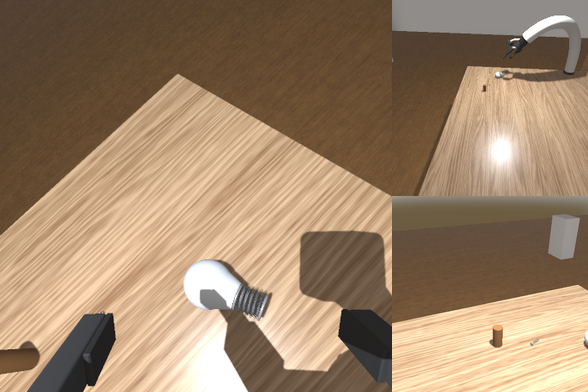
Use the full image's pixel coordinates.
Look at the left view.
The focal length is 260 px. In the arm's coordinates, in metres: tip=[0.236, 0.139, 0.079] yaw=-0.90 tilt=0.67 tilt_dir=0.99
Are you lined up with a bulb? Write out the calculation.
Bulb: pixel (221, 290)
Where the gripper would land if lowered straight down: (250, 330)
Error right in the picture ~ -0.019 m
Error up in the picture ~ 0.033 m
Picture right, in the arm's axes = (cos(yaw), sin(yaw)) = (cos(-0.90), sin(-0.90)) = (0.622, -0.783)
Picture up, in the arm's axes = (-sin(yaw), cos(yaw)) = (0.783, 0.622)
Move = error right * picture right + error up * picture up = -0.019 * (0.622, -0.783) + 0.033 * (0.783, 0.622) = (0.014, 0.035) m
Target = tip + move = (0.236, 0.139) + (0.014, 0.035) = (0.250, 0.174) m
Length of the move = sqrt(0.014**2 + 0.035**2) = 0.038 m
Lined up (within 0.02 m)? 0.038 >= 0.02, so no
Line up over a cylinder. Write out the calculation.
Cylinder: pixel (8, 360)
Where the gripper would land if lowered straight down: (250, 330)
Error right in the picture ~ -0.239 m
Error up in the picture ~ -0.026 m
Picture right, in the arm's axes = (cos(yaw), sin(yaw)) = (cos(-0.90), sin(-0.90)) = (0.622, -0.783)
Picture up, in the arm's axes = (-sin(yaw), cos(yaw)) = (0.783, 0.622)
Move = error right * picture right + error up * picture up = -0.239 * (0.622, -0.783) + (-0.026) * (0.783, 0.622) = (-0.169, 0.171) m
Target = tip + move = (0.236, 0.139) + (-0.169, 0.171) = (0.067, 0.310) m
Length of the move = sqrt((-0.169)**2 + 0.171**2) = 0.240 m
Lined up before the move (within 0.02 m)? 0.240 >= 0.02, so no
